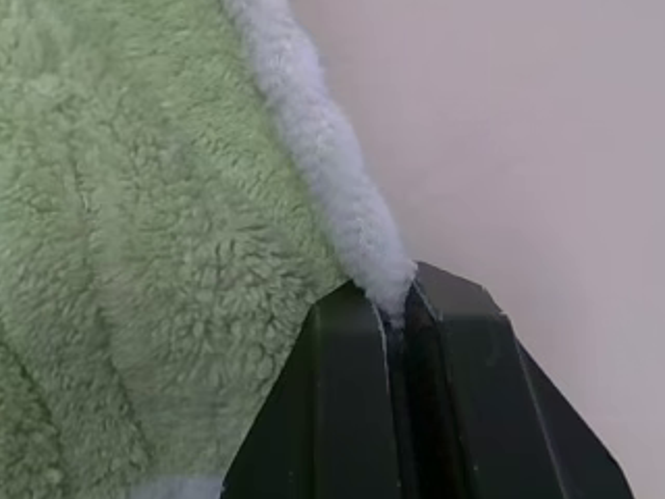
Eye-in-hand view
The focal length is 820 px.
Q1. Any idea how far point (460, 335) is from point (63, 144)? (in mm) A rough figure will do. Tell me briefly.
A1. I get 49 millimetres.

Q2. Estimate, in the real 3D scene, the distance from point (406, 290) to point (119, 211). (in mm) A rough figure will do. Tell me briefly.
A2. roughly 34 millimetres

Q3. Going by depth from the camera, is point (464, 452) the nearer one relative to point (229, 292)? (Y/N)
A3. Y.

